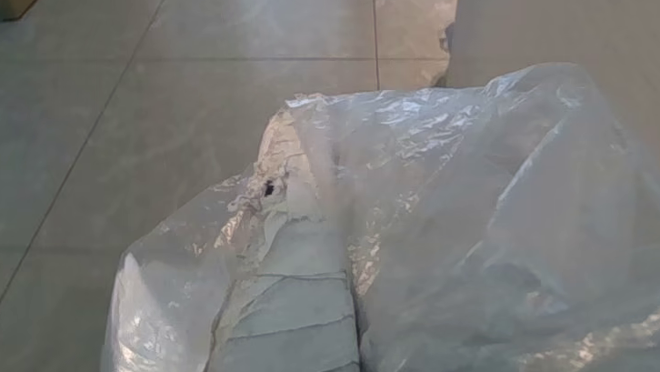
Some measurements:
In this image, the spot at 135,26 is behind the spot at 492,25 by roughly 3.4 feet.
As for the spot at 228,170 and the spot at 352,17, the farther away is the spot at 352,17.
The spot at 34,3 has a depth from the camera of 5.4 feet.
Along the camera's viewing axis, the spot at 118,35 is 4.9 feet out.
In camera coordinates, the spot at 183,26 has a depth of 5.0 feet.
